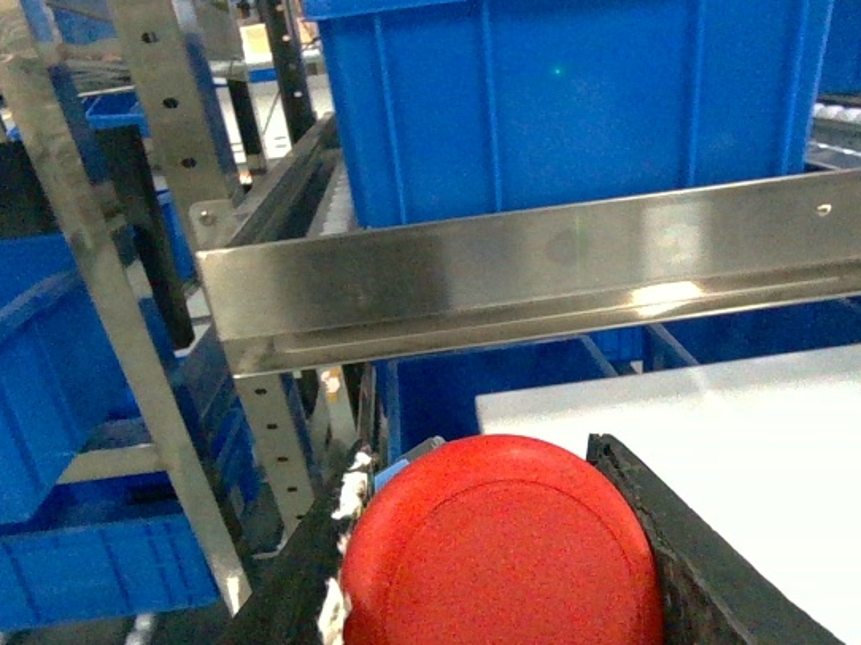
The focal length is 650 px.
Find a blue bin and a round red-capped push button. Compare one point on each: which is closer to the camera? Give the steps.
Blue bin: pixel (583, 80), depth ≈ 41.8 cm
Round red-capped push button: pixel (499, 563), depth ≈ 7.2 cm
Comparison: 7.2 < 41.8
Closer to the camera: round red-capped push button
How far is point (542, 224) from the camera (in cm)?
44.3
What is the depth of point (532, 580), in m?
0.07
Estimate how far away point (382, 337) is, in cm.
48.9
